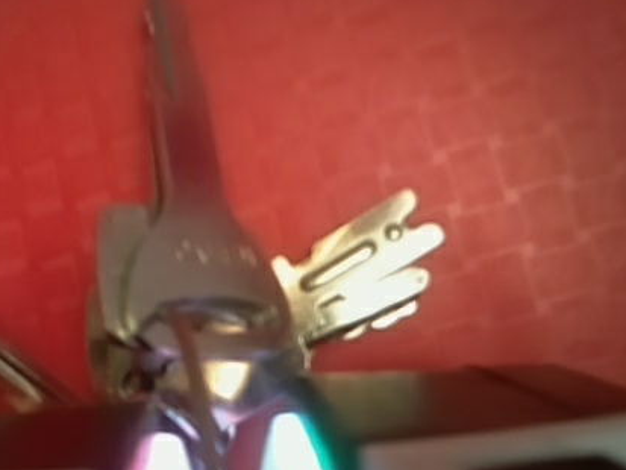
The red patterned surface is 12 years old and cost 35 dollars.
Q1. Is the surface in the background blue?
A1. No, the background surface is red.

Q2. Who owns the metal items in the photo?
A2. The photo can't tell that.

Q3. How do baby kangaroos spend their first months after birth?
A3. They grow inside their mother's pouch, where they drink milk.

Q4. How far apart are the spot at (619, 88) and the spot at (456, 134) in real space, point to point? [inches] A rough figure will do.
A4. Taking depth into account, the spot at (619, 88) and the spot at (456, 134) are 1 inch apart.

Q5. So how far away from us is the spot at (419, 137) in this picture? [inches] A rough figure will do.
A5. The camera sees the spot at (419, 137) at a depth of 3 inches.

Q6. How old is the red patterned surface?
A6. 12 years old

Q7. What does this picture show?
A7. It is a blurry close-up of shiny metal pieces that look like a bunch of keys against a red patterned surface, with part of a dark object along the bottom edge.

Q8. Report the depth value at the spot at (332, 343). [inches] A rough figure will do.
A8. The spot at (332, 343) sits 3 inches from the camera.

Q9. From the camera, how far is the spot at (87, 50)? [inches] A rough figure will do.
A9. The spot at (87, 50) sits 3 inches from the camera.

